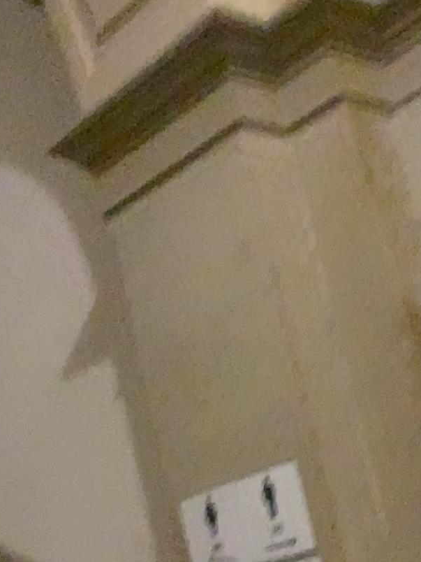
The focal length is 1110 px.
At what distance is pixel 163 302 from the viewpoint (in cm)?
280

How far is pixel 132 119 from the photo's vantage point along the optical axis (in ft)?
9.45

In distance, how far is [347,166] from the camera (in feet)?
8.44

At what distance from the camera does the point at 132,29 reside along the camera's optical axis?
297 centimetres

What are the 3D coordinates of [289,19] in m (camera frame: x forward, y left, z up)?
(2.66, -0.18, 0.60)

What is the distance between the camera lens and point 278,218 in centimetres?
254

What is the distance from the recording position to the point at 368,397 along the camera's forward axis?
245cm

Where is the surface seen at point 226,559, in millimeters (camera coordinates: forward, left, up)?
(2615, -37, -664)

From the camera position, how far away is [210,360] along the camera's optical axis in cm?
267

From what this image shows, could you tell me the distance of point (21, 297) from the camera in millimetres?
3900

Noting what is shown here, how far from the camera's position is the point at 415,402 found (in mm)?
2420
